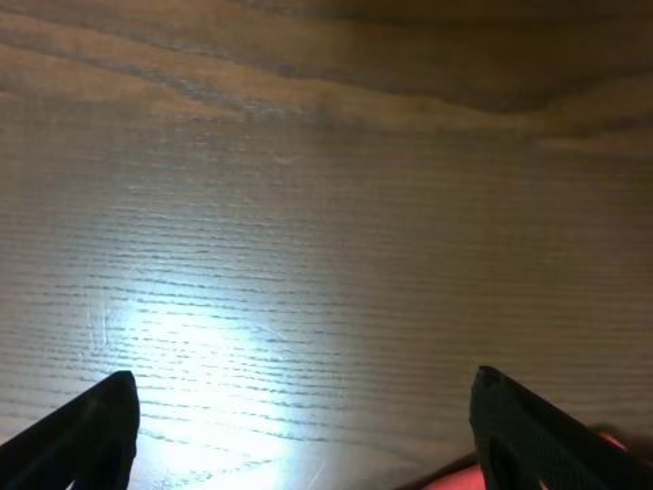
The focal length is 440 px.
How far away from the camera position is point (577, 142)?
21.9cm

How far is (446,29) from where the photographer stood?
0.20m

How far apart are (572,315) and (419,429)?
101mm

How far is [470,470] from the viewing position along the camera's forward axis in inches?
9.85

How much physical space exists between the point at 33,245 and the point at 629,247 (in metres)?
0.30

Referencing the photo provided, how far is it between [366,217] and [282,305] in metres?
0.06

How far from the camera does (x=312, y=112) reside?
8.10 inches

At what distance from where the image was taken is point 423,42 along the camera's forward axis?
0.20 m

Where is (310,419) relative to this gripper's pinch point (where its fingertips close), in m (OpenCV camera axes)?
(-0.003, 0.061, 0.145)

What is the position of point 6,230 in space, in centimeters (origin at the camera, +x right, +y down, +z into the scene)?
(-15.7, -0.7, 20.5)

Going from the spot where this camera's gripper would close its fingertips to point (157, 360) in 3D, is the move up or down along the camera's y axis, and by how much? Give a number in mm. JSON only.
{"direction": "down", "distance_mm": 26}

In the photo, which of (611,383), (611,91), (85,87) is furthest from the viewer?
(611,383)

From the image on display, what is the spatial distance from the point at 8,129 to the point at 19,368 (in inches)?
4.78

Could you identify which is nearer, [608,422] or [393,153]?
[393,153]

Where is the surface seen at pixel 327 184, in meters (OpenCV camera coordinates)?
(0.000, -0.029, 0.213)

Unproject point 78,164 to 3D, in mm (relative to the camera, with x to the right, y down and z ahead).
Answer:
(-118, -38, 201)

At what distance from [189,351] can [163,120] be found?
0.382 feet

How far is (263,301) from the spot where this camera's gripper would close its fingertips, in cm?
13.1

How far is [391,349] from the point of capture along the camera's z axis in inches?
9.24

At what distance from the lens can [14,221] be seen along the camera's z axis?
20.4 centimetres

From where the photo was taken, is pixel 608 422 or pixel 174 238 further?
pixel 608 422

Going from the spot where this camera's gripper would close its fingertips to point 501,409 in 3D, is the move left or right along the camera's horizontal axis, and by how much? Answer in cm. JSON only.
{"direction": "right", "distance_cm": 3.8}

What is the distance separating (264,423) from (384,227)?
124mm

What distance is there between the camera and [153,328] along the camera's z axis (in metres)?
0.22

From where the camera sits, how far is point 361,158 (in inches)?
8.36

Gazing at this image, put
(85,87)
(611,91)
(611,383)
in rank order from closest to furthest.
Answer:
(85,87)
(611,91)
(611,383)

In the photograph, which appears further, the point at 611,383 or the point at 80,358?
the point at 611,383
